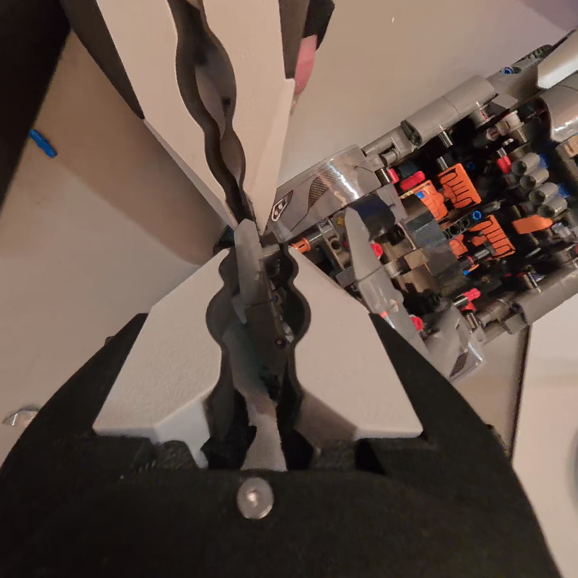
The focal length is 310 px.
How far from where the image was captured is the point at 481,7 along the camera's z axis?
0.237 metres

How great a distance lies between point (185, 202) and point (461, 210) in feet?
0.509

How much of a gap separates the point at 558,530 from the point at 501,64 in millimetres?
309

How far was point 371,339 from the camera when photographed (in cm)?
8.8

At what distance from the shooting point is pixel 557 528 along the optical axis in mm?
216

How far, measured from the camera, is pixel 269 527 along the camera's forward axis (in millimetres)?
47

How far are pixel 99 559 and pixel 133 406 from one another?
0.027 metres

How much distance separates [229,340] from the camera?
0.178 m

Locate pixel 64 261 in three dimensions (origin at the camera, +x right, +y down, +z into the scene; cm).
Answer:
(-12.3, -1.5, 15.8)

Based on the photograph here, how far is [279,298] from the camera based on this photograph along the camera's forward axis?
14.5 cm

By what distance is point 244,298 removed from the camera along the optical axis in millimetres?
141

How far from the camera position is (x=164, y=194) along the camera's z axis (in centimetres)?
17.4

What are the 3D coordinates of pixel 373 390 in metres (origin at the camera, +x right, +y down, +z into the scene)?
(0.018, 0.023, 0.074)

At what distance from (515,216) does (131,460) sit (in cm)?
20.0

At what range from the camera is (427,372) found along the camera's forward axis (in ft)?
0.263

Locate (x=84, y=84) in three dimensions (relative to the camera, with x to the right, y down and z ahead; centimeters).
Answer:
(-11.9, -11.8, 16.6)

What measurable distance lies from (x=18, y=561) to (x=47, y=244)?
0.163 m

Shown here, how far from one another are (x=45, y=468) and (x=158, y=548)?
27mm
